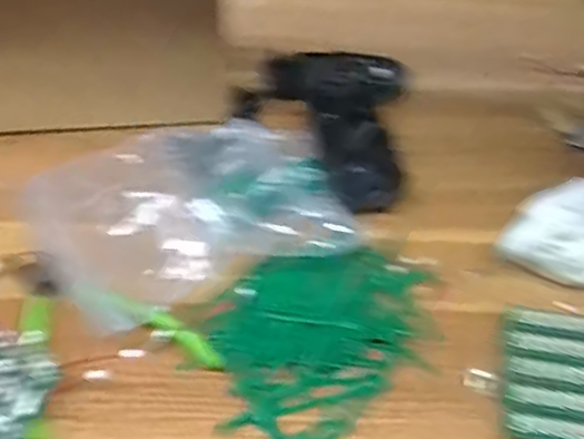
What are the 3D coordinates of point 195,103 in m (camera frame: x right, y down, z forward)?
(-0.074, -0.089, 0.580)

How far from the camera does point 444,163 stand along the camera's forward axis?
21.65 inches

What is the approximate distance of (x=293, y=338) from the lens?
1.451ft

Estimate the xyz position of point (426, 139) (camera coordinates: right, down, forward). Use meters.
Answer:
(0.101, -0.060, 0.562)

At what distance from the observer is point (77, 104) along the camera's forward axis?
571 millimetres

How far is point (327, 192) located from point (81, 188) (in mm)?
166

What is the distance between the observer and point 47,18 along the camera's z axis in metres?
0.521

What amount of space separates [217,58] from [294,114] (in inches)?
2.76

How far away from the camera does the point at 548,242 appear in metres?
0.472

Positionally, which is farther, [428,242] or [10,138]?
[10,138]

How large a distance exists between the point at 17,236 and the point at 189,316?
134mm

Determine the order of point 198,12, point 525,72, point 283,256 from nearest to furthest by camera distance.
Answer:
point 283,256, point 198,12, point 525,72

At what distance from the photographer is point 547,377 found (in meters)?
0.420

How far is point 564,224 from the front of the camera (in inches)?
18.64

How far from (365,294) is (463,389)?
83mm

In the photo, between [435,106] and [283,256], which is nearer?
[283,256]

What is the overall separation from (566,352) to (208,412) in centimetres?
20.9

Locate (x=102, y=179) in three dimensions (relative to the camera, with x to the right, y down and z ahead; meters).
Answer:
(-0.128, -0.027, 0.518)

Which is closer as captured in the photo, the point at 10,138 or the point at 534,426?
the point at 534,426

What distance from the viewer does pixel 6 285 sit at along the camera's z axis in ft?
1.554

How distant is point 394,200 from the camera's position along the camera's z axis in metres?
0.525

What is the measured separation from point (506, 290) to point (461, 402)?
0.092 m

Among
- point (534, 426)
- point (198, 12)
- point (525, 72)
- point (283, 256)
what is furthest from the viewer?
point (525, 72)
